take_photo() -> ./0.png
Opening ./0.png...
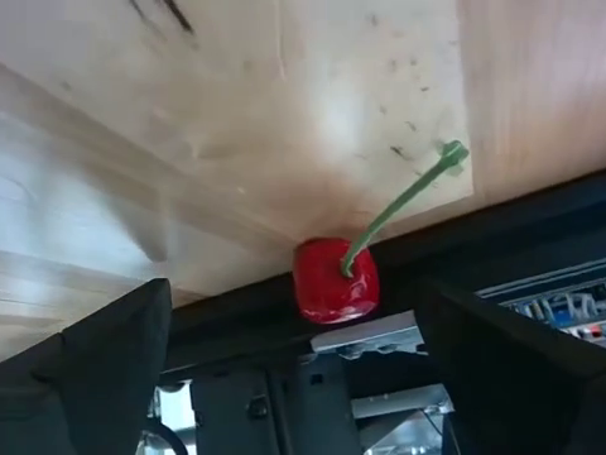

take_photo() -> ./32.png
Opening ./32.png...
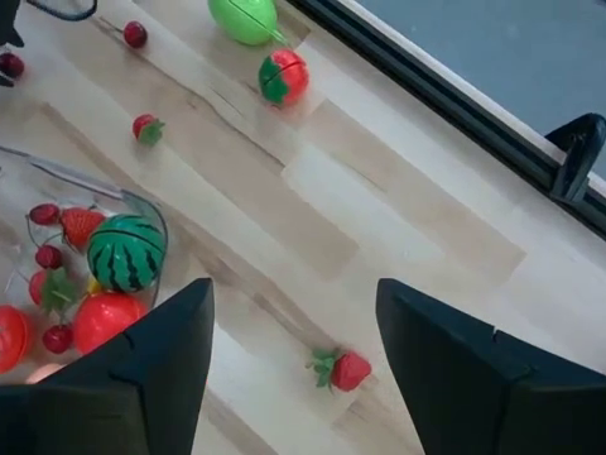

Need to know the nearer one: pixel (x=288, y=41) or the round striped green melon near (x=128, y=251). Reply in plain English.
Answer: The round striped green melon near (x=128, y=251) is the nearer one.
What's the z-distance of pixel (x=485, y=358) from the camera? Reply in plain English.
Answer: About 6.9 cm from the camera.
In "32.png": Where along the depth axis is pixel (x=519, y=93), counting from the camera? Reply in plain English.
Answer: 131.0 cm.
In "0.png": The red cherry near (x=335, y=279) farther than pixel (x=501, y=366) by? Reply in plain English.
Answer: by 2.2 cm
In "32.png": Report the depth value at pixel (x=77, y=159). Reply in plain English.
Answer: 36.8 cm or so.
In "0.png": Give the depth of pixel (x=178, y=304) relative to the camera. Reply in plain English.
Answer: Close to 13.8 cm.
